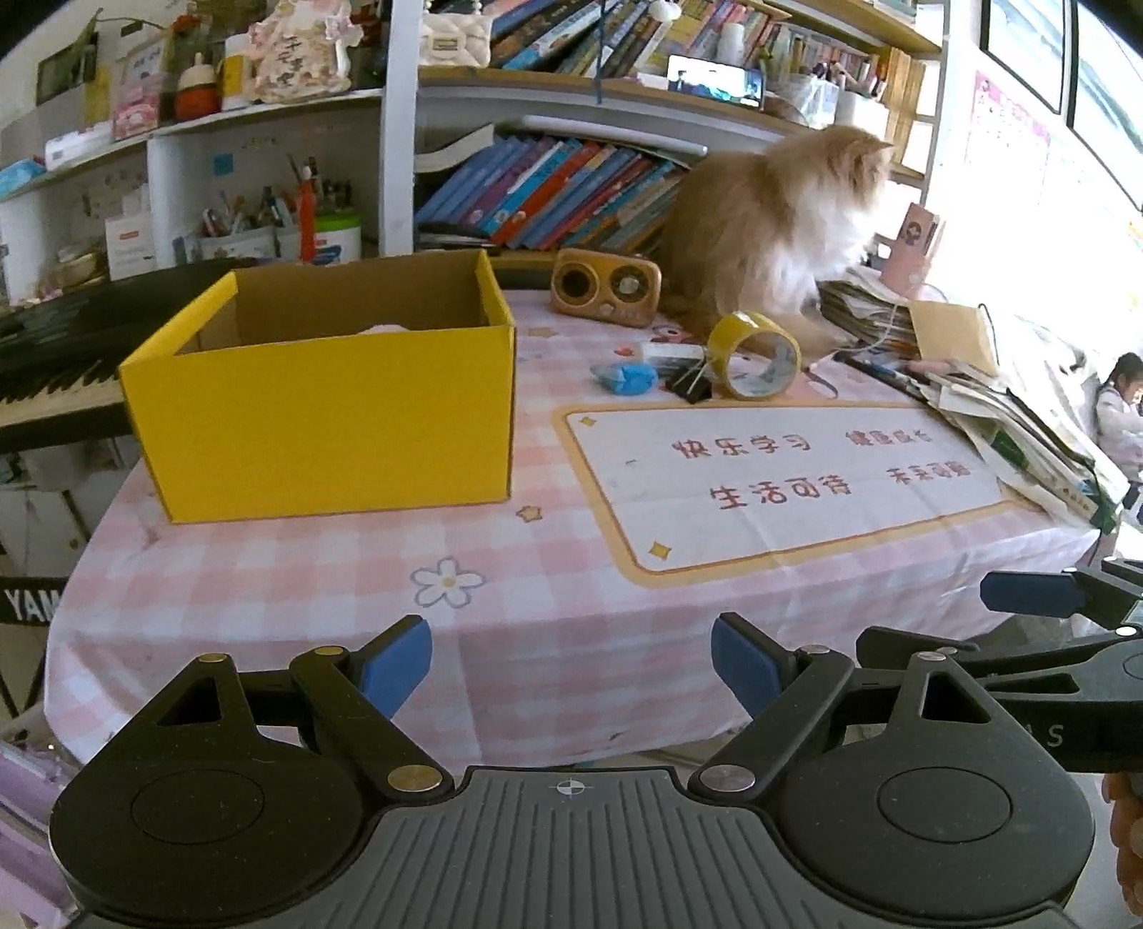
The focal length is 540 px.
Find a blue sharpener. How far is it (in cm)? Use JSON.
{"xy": [625, 376], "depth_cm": 46.9}
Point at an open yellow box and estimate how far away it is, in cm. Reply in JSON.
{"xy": [322, 407], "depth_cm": 26.6}
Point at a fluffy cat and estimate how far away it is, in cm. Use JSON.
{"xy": [779, 223], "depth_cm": 58.7}
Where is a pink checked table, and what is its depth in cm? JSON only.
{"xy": [301, 564], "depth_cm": 27.5}
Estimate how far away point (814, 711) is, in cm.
7.2
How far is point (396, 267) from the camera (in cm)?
41.5
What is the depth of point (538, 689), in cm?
30.0
